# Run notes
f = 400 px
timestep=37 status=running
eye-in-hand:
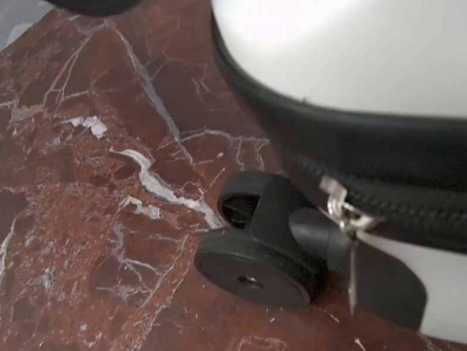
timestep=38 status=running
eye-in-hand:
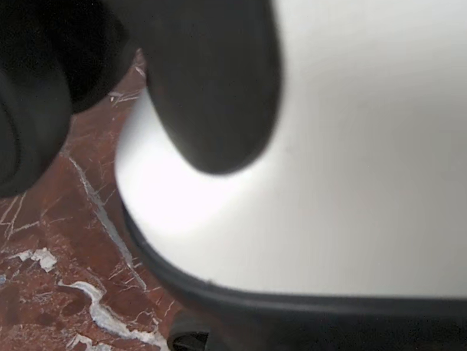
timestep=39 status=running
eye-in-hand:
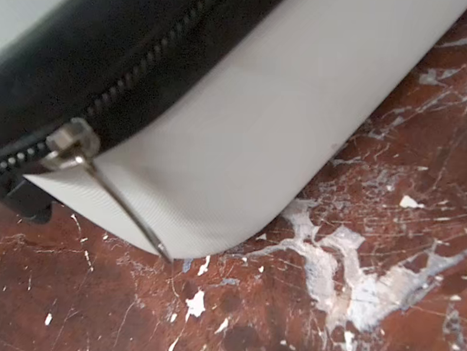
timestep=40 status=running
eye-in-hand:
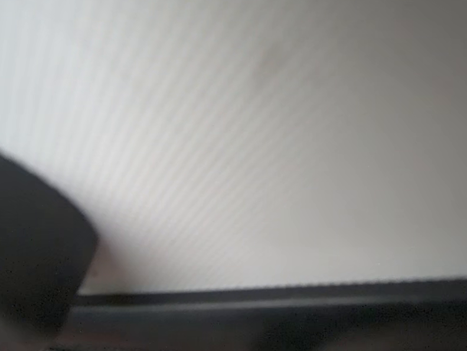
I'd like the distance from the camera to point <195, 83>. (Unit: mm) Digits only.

46

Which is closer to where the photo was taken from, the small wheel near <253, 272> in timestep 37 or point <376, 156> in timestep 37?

point <376, 156> in timestep 37

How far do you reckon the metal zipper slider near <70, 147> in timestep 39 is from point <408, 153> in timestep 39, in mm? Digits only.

128

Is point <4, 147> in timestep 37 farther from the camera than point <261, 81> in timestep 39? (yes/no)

Yes.

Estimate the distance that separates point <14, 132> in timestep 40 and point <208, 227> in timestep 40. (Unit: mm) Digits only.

27

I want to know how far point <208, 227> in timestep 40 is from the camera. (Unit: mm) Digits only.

58

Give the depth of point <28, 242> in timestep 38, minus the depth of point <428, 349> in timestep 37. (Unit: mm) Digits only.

182

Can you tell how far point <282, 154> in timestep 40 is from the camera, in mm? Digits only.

49

